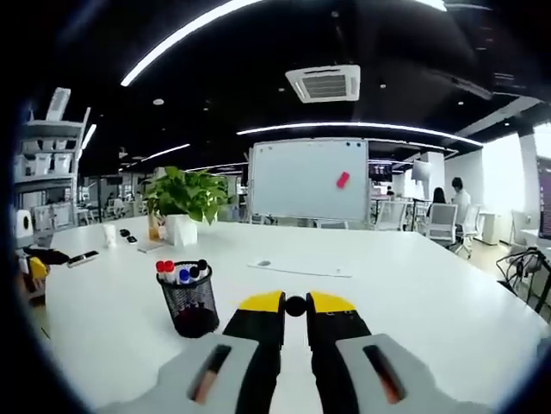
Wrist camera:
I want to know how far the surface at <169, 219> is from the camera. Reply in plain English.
I'd estimate 63.1 cm.
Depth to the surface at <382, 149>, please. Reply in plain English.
About 512.3 cm from the camera.
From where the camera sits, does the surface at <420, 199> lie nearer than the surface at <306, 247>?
no
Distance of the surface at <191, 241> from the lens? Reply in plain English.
I'd say 68.9 cm.
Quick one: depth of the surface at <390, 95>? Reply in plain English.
Estimated at 223.2 cm.
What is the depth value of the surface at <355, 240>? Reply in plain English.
It's about 79.3 cm away.
